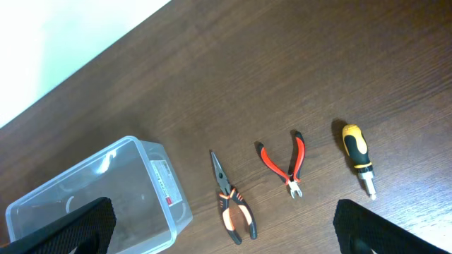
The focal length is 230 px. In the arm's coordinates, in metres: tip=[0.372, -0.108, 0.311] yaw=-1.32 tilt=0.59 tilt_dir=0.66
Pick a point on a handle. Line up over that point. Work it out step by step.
Handle: at (355, 144)
Going straight down, the gripper lands at: (270, 165)
Error right in the picture ≈ 0.128 m
Error up in the picture ≈ 0.035 m
Picture right, in the arm's axes = (cos(yaw), sin(yaw)) = (cos(-1.32), sin(-1.32)) = (0.248, -0.969)
Picture up, in the arm's axes = (-sin(yaw), cos(yaw)) = (0.969, 0.248)
Move = error right · picture right + error up · picture up = 0.128 · (0.248, -0.969) + 0.035 · (0.969, 0.248) = (0.066, -0.115) m
Target = tip + move = (0.372, -0.108) + (0.066, -0.115) = (0.438, -0.223) m
Length of the move = √(0.066² + (-0.115)²) = 0.133 m
Lined up to begin with (within 0.02 m)? 0.133 ≥ 0.02, so no
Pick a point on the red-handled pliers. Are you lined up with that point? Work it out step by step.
Red-handled pliers: at (291, 178)
Going straight down, the gripper lands at: (270, 165)
Error right in the picture ≈ 0.033 m
Error up in the picture ≈ -0.022 m
Picture right, in the arm's axes = (cos(yaw), sin(yaw)) = (cos(-1.32), sin(-1.32)) = (0.248, -0.969)
Picture up, in the arm's axes = (-sin(yaw), cos(yaw)) = (0.969, 0.248)
Move = error right · picture right + error up · picture up = 0.033 · (0.248, -0.969) + (-0.022) · (0.969, 0.248) = (-0.013, -0.037) m
Target = tip + move = (0.372, -0.108) + (-0.013, -0.037) = (0.359, -0.145) m
Length of the move = √((-0.013)² + (-0.037)²) = 0.039 m
Lined up (within 0.02 m)? 0.039 ≥ 0.02, so no
